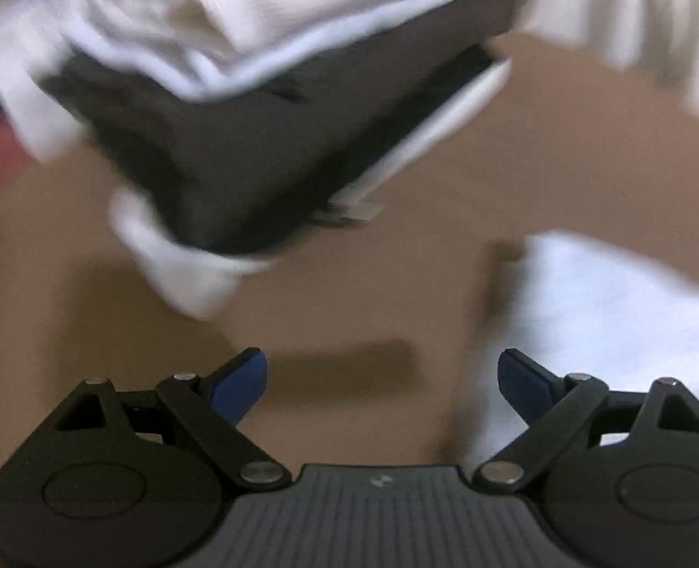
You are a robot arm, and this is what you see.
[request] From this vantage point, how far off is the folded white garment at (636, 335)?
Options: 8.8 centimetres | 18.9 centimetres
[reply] 18.9 centimetres
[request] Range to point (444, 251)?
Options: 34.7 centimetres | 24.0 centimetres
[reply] 24.0 centimetres
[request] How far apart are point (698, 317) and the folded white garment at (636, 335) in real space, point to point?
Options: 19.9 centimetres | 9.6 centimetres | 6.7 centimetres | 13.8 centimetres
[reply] 6.7 centimetres
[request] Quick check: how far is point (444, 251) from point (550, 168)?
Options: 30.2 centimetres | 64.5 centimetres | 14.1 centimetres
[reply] 14.1 centimetres
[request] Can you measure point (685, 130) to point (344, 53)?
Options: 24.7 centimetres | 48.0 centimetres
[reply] 48.0 centimetres
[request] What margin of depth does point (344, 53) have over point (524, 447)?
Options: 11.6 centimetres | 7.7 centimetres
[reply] 11.6 centimetres
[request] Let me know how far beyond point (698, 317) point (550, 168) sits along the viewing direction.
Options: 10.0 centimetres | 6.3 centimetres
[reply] 10.0 centimetres
